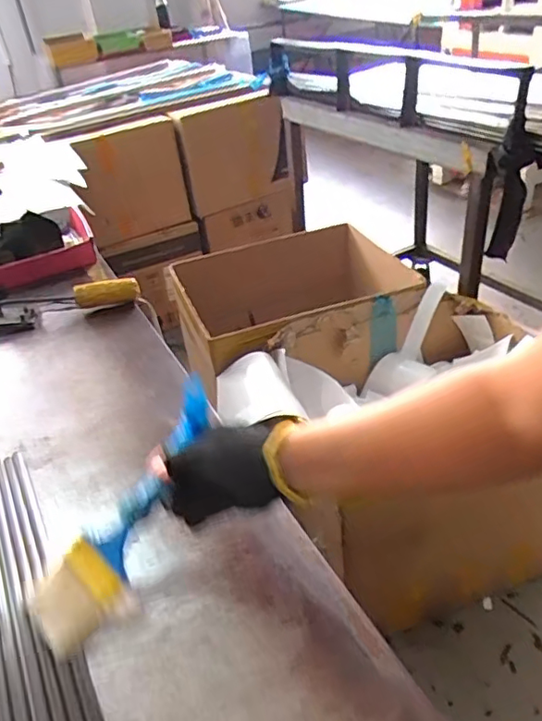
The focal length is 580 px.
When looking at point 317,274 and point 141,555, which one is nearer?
point 141,555

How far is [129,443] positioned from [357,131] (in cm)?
108.4

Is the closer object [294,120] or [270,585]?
[270,585]

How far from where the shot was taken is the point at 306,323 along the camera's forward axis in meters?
1.248

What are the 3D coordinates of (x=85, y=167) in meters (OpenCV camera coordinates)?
(-0.578, -0.601, 1.778)

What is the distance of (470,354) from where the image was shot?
133.8 cm

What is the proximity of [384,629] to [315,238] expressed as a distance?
101.5 centimetres

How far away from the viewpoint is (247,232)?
2207 mm

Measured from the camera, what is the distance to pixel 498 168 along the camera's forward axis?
115.1 centimetres

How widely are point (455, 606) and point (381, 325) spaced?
623 millimetres

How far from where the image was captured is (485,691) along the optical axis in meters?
1.125

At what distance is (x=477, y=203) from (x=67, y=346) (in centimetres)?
90.3

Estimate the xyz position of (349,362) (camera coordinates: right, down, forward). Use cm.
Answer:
(17.4, 0.5, 129.1)

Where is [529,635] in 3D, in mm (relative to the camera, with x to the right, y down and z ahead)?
(530, 564, 1198)

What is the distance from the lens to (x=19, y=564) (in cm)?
57.1

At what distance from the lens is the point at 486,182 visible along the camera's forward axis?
4.007ft

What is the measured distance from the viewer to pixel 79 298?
90.5cm

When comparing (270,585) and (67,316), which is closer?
(270,585)

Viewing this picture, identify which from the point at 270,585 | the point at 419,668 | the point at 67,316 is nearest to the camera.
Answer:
the point at 270,585

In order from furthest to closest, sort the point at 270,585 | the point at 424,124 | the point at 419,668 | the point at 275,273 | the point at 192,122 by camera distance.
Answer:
the point at 192,122, the point at 275,273, the point at 424,124, the point at 419,668, the point at 270,585

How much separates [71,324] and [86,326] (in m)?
0.027

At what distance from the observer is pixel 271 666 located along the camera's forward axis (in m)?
0.450

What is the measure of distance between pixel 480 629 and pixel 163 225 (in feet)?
5.331
